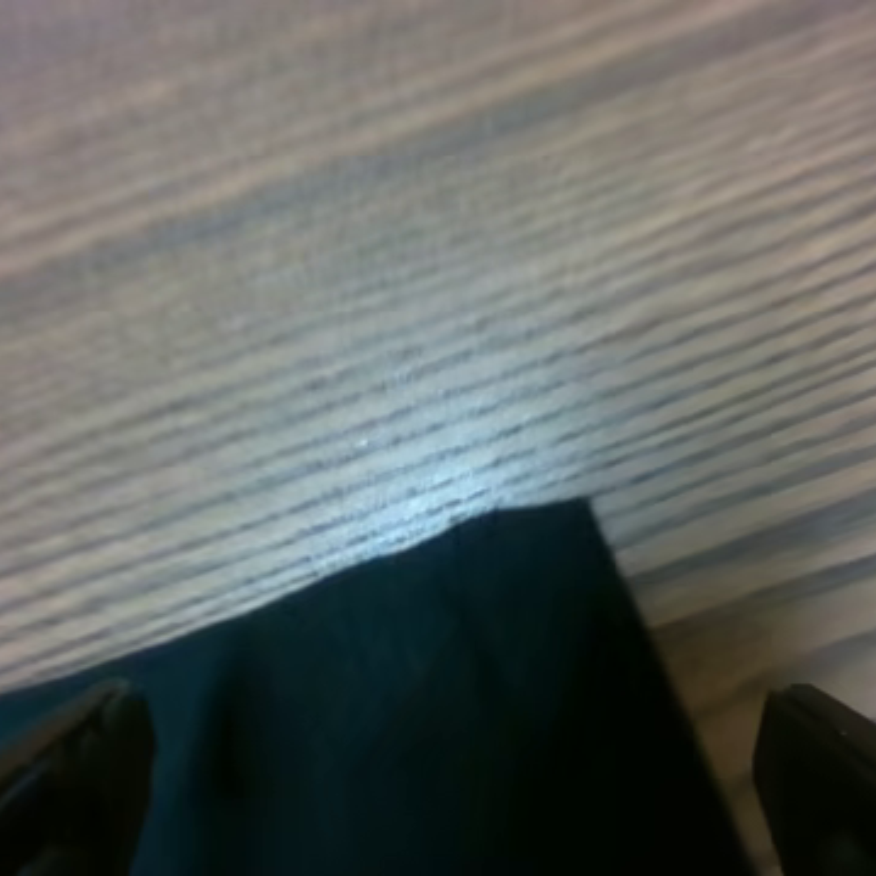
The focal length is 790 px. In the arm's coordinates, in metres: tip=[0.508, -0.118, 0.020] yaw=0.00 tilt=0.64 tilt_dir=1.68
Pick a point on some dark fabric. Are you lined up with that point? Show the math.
Dark fabric: at (424, 726)
Going straight down, the gripper lands at: (466, 697)
Error right in the picture ≈ -0.006 m
Error up in the picture ≈ -0.005 m
Picture right, in the arm's axes = (cos(yaw), sin(yaw)) = (cos(0.00), sin(0.00)) = (1.000, 0.000)
Picture up, in the arm's axes = (-sin(yaw), cos(yaw)) = (0.000, 1.000)
Move = error right × picture right + error up × picture up = -0.006 × (1.000, 0.000) + (-0.005) × (0.000, 1.000) = (-0.006, -0.005) m
Goal = tip + move = (0.508, -0.118) + (-0.006, -0.005) = (0.502, -0.123) m
Length of the move = √((-0.006)² + (-0.005)²) = 0.008 m
Lined up (within 0.02 m)? 0.008 < 0.02, so yes
